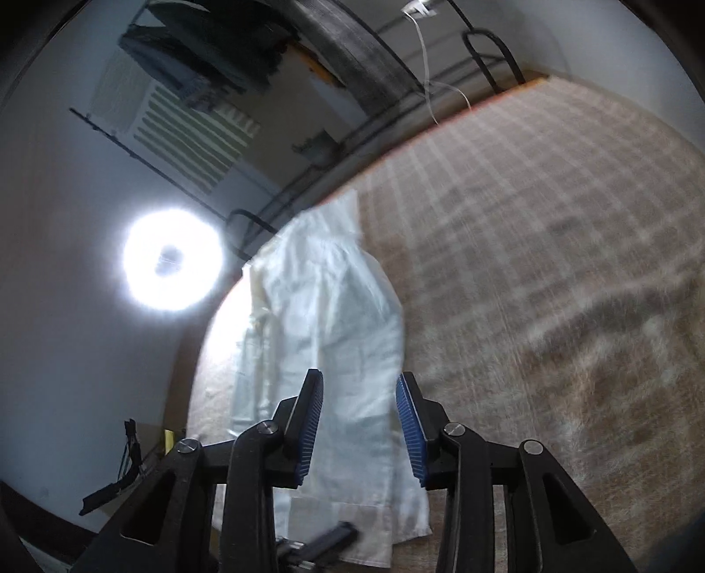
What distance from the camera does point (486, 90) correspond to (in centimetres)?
88.8

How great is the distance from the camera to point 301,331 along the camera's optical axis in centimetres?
36.4

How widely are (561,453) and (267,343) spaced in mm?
403

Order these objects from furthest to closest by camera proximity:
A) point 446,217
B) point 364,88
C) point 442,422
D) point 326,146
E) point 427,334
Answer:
point 326,146, point 364,88, point 446,217, point 427,334, point 442,422

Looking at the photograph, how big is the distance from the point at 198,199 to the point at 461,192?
1262 mm

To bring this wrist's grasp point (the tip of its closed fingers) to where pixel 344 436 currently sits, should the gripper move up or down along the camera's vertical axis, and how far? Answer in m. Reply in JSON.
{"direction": "down", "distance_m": 0.087}

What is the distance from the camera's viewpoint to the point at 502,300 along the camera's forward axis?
199mm

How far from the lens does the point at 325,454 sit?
236 mm

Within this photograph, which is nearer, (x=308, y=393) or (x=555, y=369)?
(x=308, y=393)

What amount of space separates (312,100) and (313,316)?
4.319ft

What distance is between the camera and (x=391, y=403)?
22.1 centimetres

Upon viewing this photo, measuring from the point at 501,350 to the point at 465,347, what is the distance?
0.101 feet

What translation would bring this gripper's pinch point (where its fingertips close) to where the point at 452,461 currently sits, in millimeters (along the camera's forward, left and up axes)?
(-62, -29, -10)

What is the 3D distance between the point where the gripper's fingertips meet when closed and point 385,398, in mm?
110

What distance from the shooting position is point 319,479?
0.225 meters

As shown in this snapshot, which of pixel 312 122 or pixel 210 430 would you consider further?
pixel 312 122

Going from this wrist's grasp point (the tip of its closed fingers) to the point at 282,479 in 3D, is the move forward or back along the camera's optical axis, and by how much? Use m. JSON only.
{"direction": "back", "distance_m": 0.064}

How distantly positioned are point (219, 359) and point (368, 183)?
1.677ft

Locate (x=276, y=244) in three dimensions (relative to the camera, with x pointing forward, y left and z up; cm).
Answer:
(57.5, 17.2, 13.4)

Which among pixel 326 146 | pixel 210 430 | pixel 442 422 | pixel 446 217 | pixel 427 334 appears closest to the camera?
pixel 442 422

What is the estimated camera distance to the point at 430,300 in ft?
0.823

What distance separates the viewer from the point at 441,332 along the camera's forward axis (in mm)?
227

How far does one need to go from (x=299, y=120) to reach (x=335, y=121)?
19.7 centimetres

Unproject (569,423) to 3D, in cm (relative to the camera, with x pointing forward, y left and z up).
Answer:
(12.1, -14.0, -7.7)

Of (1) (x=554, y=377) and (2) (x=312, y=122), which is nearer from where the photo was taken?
(1) (x=554, y=377)

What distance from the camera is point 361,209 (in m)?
0.431

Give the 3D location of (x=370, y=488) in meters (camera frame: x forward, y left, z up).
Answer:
(0.190, -0.015, -0.154)
